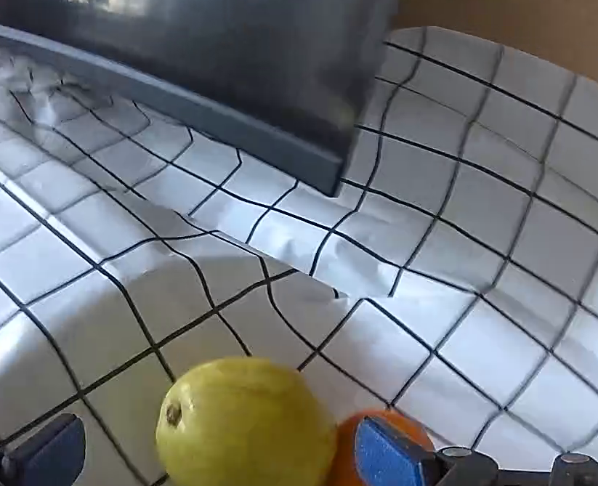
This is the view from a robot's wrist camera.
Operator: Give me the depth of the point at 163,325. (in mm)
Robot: 225 mm or so.
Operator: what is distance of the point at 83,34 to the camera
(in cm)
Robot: I'd say 28.9 cm.
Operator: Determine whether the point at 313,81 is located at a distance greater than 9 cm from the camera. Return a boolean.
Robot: True
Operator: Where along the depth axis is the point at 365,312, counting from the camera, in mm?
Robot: 271 mm or so.
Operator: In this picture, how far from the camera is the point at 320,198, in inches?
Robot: The depth is 12.4 in.
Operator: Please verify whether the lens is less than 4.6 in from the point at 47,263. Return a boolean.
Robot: False
